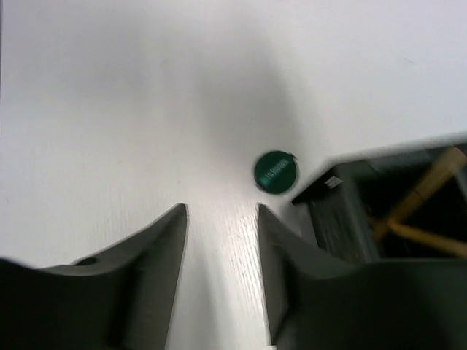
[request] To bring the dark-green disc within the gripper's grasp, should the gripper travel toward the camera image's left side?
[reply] no
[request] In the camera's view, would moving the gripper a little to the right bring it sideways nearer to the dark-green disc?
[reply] yes
